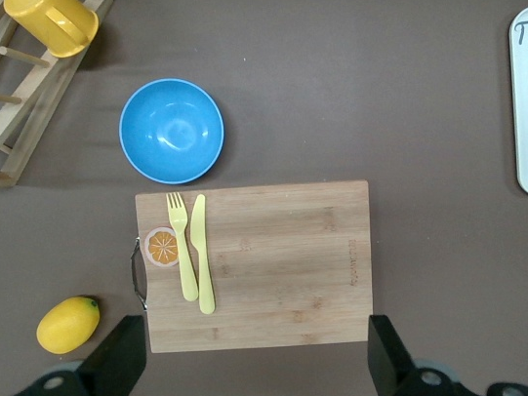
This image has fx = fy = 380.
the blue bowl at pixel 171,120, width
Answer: 13.3 cm
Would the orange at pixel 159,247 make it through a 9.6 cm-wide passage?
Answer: Yes
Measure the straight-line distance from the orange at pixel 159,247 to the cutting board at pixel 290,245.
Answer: 18.6 cm
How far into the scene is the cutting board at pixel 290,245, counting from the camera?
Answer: 53.9 cm
